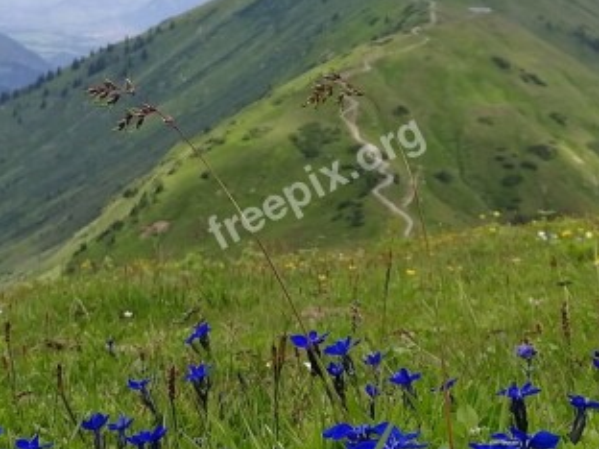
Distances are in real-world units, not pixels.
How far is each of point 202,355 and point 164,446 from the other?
122 inches

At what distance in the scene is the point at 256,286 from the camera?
12.1 meters

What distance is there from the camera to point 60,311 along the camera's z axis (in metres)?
11.8

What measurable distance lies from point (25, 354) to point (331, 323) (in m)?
2.73

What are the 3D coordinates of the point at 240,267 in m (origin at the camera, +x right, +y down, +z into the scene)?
(-0.83, 0.63, 14.07)

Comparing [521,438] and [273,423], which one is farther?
[273,423]

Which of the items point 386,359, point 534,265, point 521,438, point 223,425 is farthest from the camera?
point 534,265

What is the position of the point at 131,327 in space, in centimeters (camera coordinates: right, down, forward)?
(-185, 115, 1087)

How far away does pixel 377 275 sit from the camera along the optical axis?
12.7m

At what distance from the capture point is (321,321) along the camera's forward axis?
30.7 ft

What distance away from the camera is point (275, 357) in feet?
15.0

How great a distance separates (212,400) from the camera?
217 inches

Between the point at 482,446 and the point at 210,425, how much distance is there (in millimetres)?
2117

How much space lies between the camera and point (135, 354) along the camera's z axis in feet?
25.8

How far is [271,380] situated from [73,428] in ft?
4.65

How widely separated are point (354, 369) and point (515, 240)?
11088mm

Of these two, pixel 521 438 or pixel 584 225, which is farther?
pixel 584 225

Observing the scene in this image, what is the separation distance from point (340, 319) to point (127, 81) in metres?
4.81

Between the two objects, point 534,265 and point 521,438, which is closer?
point 521,438

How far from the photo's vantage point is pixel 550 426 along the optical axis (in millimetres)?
4303

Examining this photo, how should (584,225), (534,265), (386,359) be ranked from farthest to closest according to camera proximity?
(584,225) > (534,265) > (386,359)

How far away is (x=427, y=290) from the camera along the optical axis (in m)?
11.0

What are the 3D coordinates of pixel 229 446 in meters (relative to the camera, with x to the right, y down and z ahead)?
(-0.28, 0.90, 3.92)
